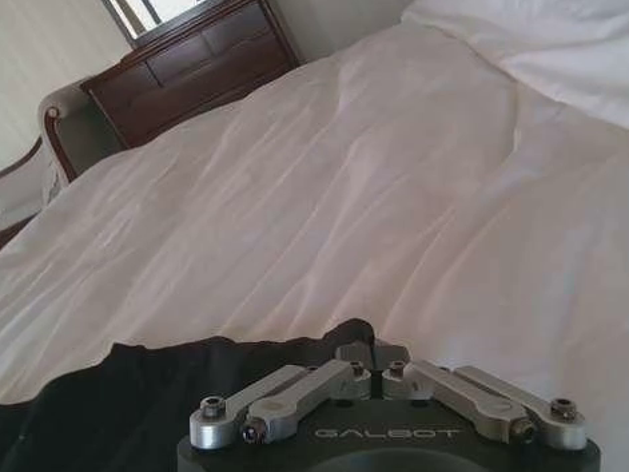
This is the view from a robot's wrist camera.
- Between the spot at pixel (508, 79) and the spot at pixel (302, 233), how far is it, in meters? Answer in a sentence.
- Measured in 3D, the distance from the spot at pixel (302, 233) to the spot at pixel (508, 79) is 0.359 m.
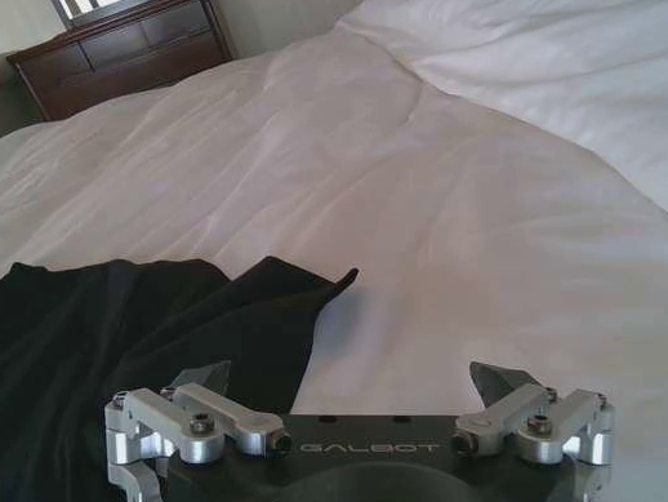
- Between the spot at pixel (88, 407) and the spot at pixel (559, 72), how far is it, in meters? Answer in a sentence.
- Measured in 3D, the distance from the spot at pixel (559, 72) to the spot at pixel (88, 407) is 0.431 m.
